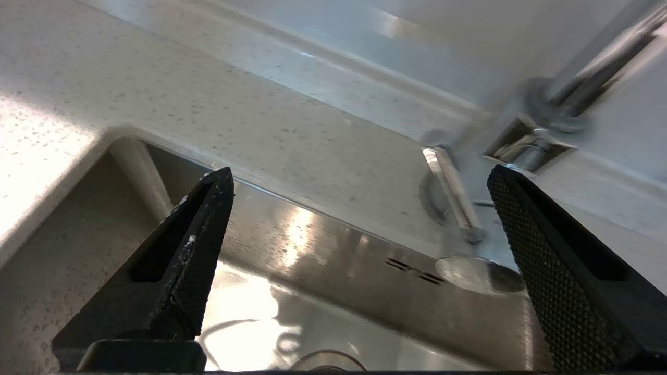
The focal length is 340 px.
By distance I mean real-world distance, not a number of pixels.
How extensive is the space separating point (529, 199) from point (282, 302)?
0.384 m

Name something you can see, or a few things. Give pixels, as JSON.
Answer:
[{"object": "thin lever", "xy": [451, 192]}]

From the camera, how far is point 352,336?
0.427 metres

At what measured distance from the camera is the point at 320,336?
0.421m

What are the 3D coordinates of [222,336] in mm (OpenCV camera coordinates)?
(-135, 171, 409)

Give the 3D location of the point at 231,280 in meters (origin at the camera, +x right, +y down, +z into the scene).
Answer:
(-0.135, 0.113, 0.444)

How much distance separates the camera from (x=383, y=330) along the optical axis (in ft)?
1.427

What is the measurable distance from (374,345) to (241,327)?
0.546 feet

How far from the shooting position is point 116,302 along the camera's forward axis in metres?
0.067

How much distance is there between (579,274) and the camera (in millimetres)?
73

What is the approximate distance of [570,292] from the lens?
75 millimetres

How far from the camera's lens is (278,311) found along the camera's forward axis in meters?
0.428

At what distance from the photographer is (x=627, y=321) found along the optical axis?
0.209 feet
